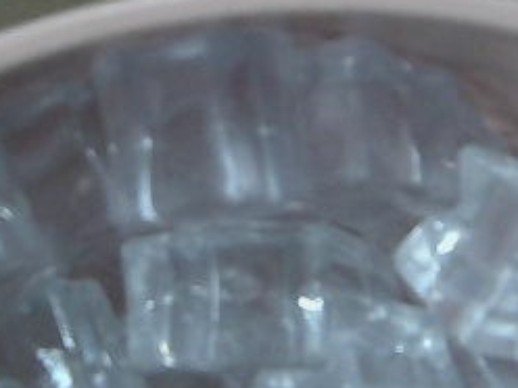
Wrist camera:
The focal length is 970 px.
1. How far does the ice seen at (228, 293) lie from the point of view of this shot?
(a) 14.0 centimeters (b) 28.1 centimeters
a
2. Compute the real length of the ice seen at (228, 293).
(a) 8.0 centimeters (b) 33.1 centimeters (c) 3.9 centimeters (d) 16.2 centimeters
c
